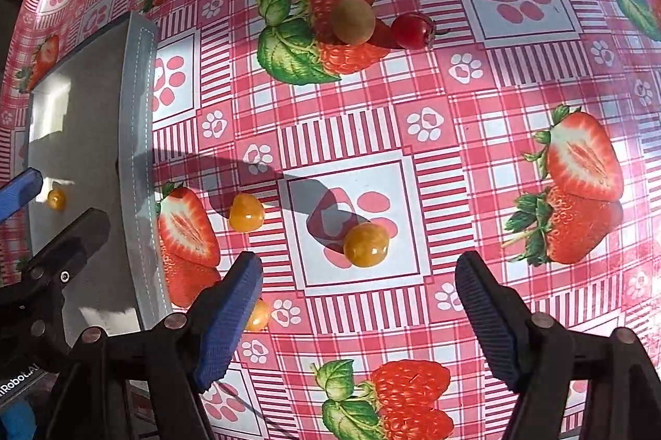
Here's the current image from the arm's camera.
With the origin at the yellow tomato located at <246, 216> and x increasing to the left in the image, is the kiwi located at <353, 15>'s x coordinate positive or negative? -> negative
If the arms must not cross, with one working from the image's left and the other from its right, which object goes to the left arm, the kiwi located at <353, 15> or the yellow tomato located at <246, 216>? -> the yellow tomato
